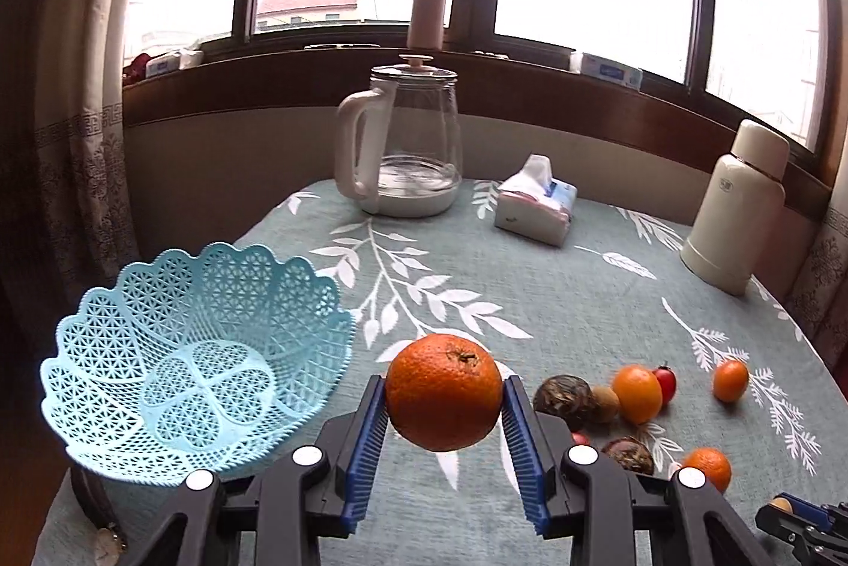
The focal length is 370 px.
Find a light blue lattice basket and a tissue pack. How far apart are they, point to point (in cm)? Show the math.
Light blue lattice basket: pixel (191, 365), depth ≈ 22.0 cm
Tissue pack: pixel (534, 205), depth ≈ 43.9 cm
Gap across the image ≈ 33.7 cm
Depth gap = 43.9 - 22.0 = 21.9 cm
Distance = √(gap across the image² + depth gap²) = √(33.7² + 21.9²) = 40.2 cm
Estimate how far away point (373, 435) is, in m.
0.096
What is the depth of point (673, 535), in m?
0.054
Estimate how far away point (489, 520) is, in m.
0.176
